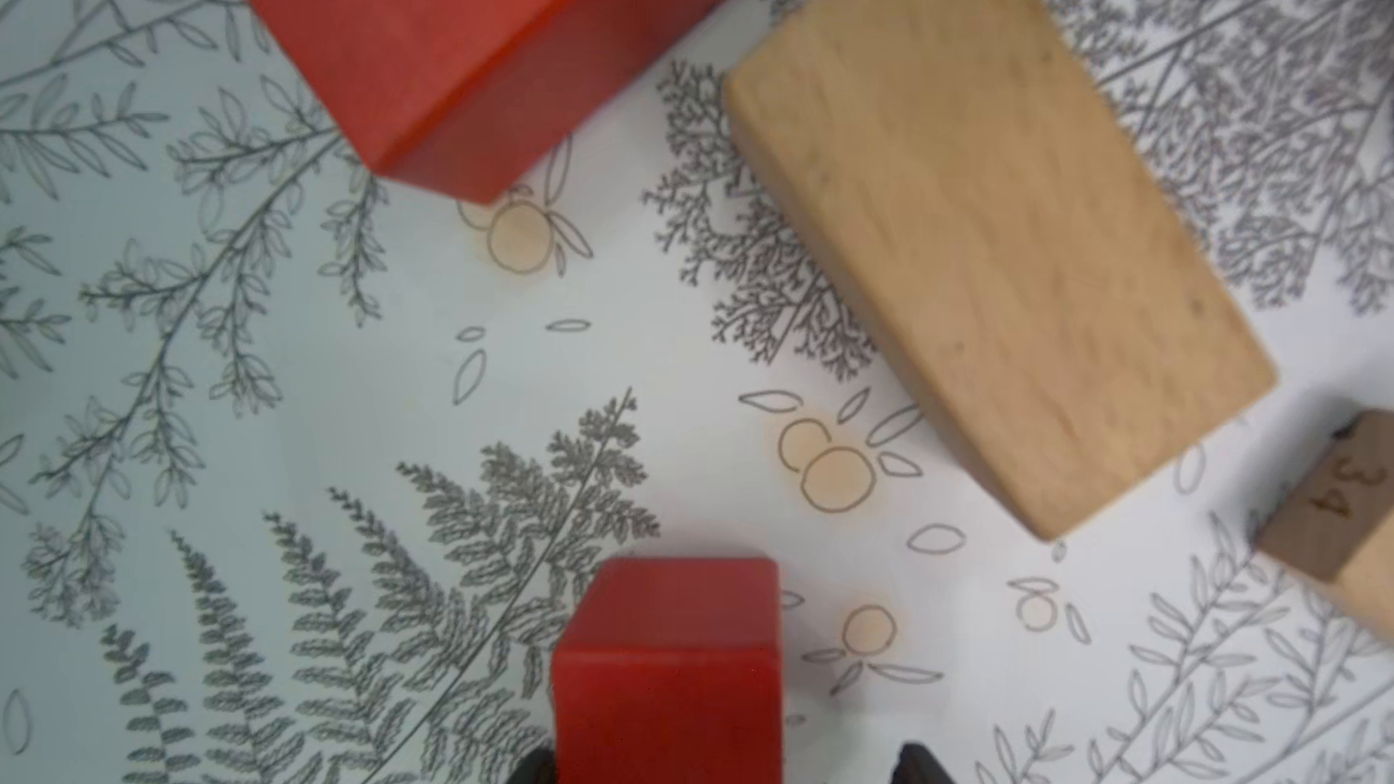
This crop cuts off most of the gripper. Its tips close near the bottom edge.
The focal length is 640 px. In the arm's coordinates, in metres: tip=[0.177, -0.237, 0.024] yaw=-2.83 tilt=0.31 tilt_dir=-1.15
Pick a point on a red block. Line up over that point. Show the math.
Red block: pixel (672, 642)
Where the gripper would land: (717, 776)
Error right in the image ~ -0.005 m
Error up in the image ~ 0.027 m
Image right, in the arm's axes = (cos(yaw), sin(yaw)) = (cos(-2.83), sin(-2.83)) = (-0.952, -0.307)
Image up, in the arm's axes = (-sin(yaw), cos(yaw)) = (0.307, -0.952)
Move = error right * image right + error up * image up = -0.005 * (-0.952, -0.307) + 0.027 * (0.307, -0.952) = (0.013, -0.024) m
Target = tip + move = (0.177, -0.237) + (0.013, -0.024) = (0.190, -0.261) m
Distance to move = sqrt(0.013**2 + (-0.024)**2) = 0.027 m
Lined up before the move (within 0.02 m)? 0.027 >= 0.02, so no
